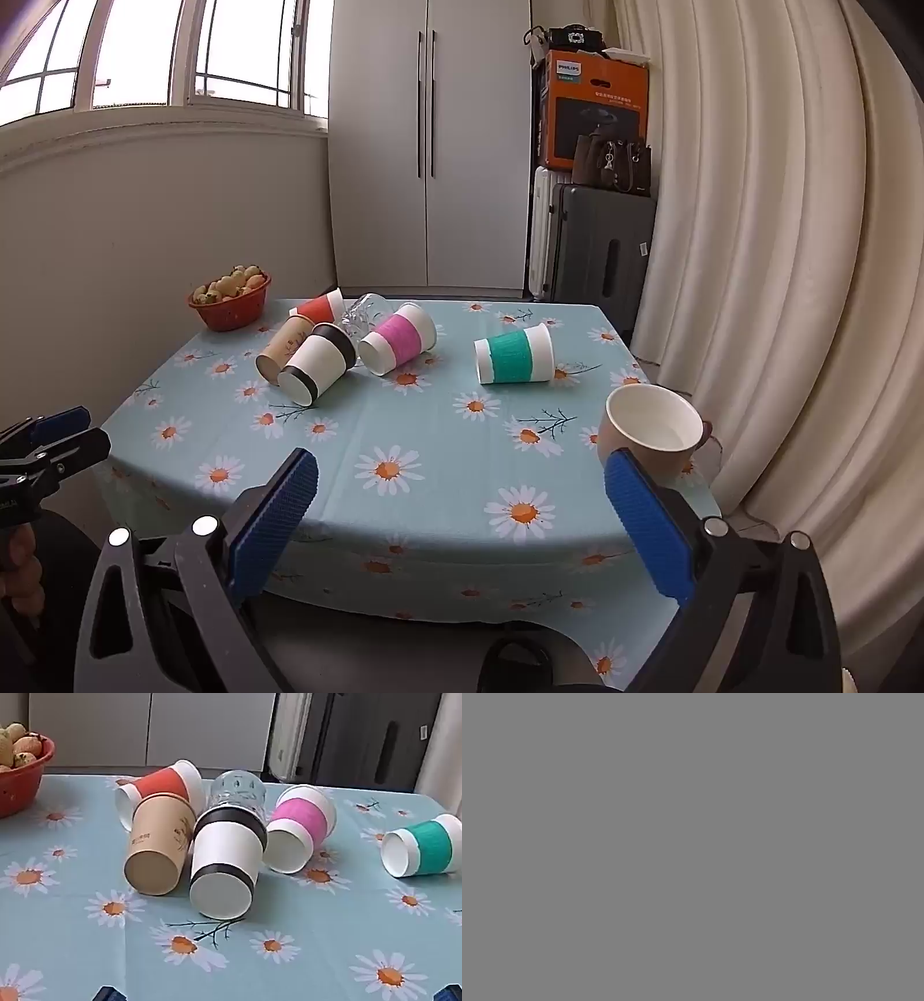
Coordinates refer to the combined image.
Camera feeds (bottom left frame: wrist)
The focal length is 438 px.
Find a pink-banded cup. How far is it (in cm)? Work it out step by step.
Position in the image: (301, 828)
Edges: (270, 817), (323, 843)
Span in pixels = √((323 − 270)² + (843 − 817)²) = 59 px
True span ≈ 6.3 cm
Depth = focal length × true span ÷ span in pixels = 438 × 6.3 ÷ 59 = 46.8 cm
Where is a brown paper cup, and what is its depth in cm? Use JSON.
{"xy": [159, 846], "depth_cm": 36.7}
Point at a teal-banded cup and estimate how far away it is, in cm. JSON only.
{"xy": [425, 844], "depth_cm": 47.6}
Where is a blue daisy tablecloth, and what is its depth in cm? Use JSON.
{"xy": [55, 942], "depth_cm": 31.3}
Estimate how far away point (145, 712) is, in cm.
157.4
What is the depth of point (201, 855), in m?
0.374
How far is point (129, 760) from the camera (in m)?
1.667
